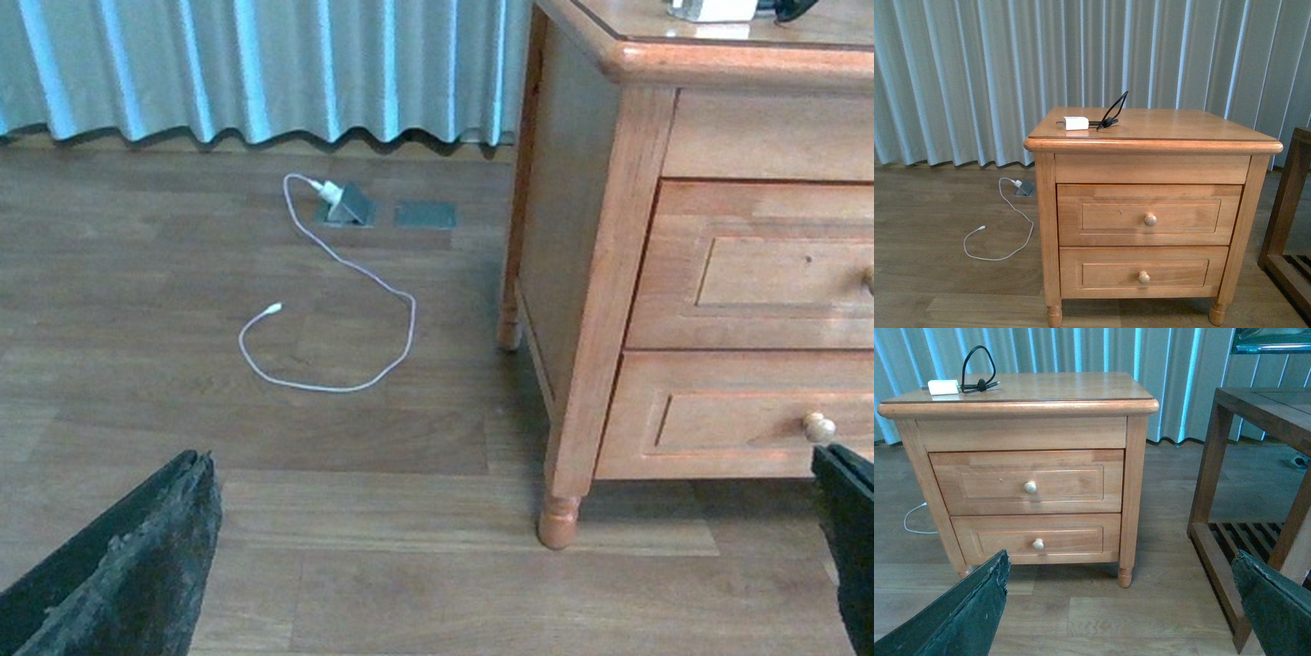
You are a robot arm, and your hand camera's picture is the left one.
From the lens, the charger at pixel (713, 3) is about 50.2 centimetres away.
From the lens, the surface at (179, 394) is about 96.6 centimetres away.
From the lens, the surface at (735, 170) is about 51.4 centimetres away.
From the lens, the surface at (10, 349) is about 104.0 centimetres away.
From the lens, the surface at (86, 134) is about 176.8 centimetres away.
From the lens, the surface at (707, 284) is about 56.7 centimetres away.
